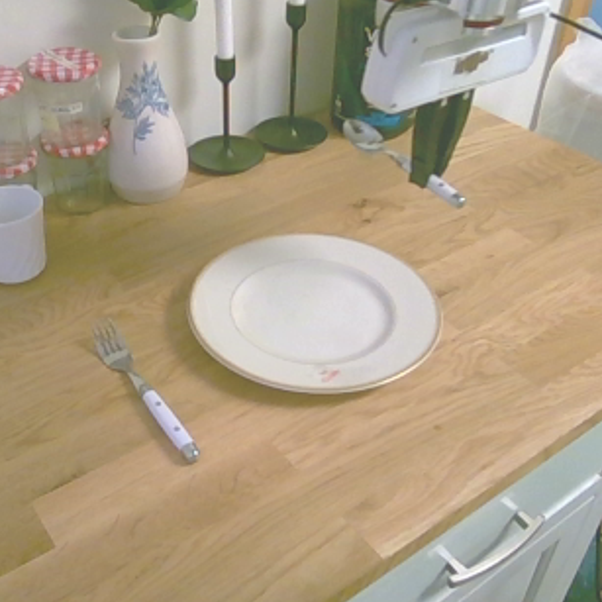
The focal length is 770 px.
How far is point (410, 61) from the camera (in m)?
0.65
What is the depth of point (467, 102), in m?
0.73
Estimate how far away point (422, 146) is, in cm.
74.9
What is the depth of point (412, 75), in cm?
65.6
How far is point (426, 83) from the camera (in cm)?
67.2
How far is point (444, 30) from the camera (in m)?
0.65
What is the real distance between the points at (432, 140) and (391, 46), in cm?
12.7
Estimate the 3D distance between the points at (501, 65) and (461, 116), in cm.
5.6
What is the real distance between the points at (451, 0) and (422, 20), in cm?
3.0
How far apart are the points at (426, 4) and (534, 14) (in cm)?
12.4
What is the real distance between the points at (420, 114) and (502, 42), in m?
0.10
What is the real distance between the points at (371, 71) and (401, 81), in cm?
2.8
